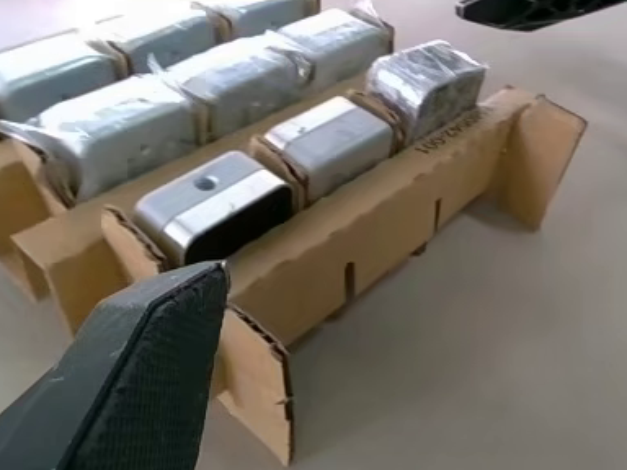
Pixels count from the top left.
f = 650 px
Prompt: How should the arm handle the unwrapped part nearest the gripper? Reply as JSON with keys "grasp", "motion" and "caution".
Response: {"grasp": "grip firmly on opposite outer sides", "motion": "lift straight up out of the slot", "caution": "avoid scraping the finish or snagging the cardboard"}

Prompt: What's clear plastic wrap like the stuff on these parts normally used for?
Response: Protecting items from scratches and dust

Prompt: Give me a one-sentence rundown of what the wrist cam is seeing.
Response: Rows of silver-grey, rounded box-shaped parts, several wrapped in clear plastic, sit in slotted cardboard holders on a plain light surface, with dark gripper fingers at the edges of the view.

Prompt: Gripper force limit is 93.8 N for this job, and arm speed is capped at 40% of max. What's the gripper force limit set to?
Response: 93.8 N

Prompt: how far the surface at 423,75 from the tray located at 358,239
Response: around 6.9 cm

